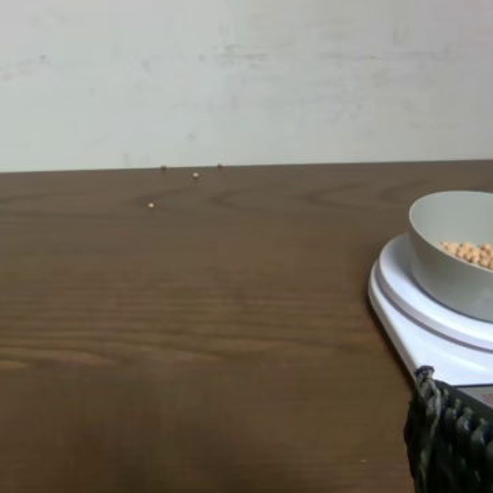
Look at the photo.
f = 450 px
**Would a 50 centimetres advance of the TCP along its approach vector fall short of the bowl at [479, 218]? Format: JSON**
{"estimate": false}

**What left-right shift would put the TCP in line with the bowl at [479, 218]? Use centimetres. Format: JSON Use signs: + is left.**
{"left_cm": -22.2}

